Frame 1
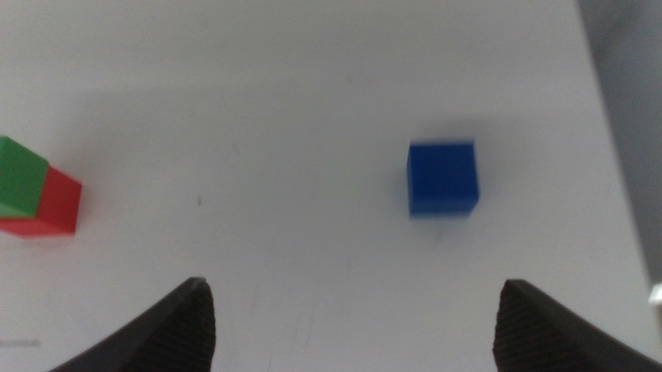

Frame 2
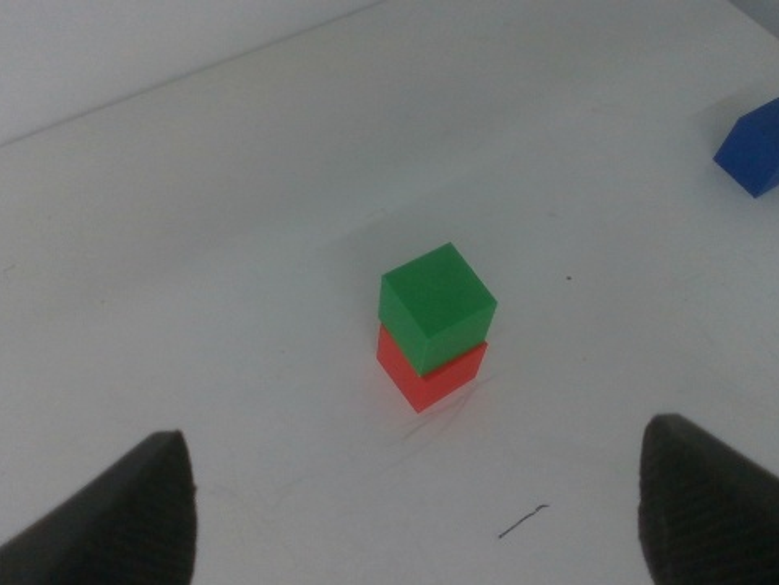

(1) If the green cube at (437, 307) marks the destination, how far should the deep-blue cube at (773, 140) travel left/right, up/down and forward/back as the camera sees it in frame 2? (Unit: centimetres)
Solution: 26.9 centimetres to the left / 12.9 centimetres down / 16.1 centimetres back
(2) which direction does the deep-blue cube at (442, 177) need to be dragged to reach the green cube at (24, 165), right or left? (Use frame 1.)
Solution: Left
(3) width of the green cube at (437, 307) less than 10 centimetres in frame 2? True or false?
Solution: True
